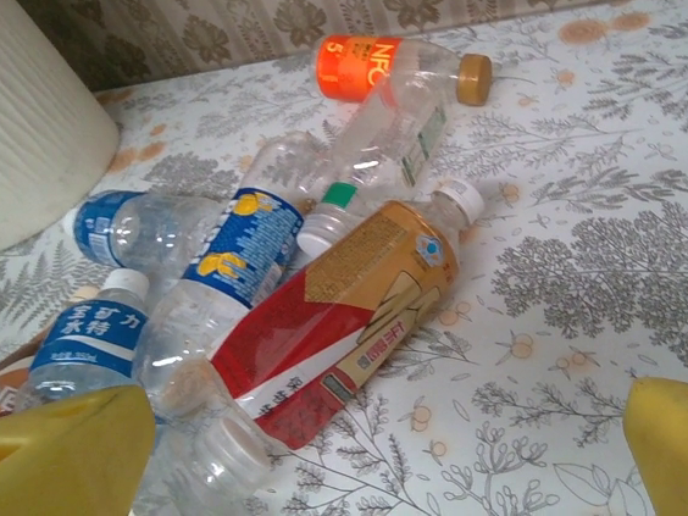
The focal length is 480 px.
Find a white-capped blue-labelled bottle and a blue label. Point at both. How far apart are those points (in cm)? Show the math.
White-capped blue-labelled bottle: pixel (84, 354), depth ≈ 28.7 cm
Blue label: pixel (242, 260), depth ≈ 30.3 cm
Offset across the image ≈ 10.8 cm
Depth offset = 30.3 - 28.7 = 1.6 cm
Straight-line distance = sqrt(offset across the image^2 + depth offset^2) = sqrt(10.8^2 + 1.6^2) = 10.9 cm
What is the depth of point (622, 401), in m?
0.236
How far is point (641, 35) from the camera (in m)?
0.403
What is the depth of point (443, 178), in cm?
36.8
